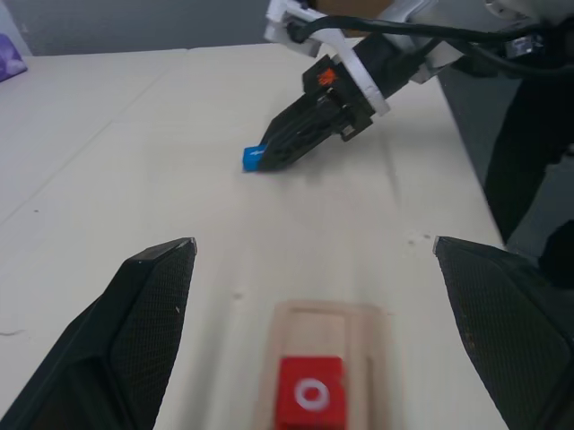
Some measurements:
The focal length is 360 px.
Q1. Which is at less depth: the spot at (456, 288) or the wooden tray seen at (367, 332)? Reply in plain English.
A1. The spot at (456, 288), I think.

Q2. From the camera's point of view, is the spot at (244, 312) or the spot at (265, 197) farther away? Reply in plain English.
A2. I'd go with the spot at (265, 197).

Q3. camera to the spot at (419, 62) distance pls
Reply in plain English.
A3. 25.6 cm.

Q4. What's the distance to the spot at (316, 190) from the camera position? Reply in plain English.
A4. Somewhere near 29.8 cm.

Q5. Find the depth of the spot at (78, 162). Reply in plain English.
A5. About 37.9 cm from the camera.

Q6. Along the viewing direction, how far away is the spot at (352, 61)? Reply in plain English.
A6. 24.9 cm, roughly.

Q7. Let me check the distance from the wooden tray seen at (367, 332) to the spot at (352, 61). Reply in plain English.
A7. 18.3 cm or so.

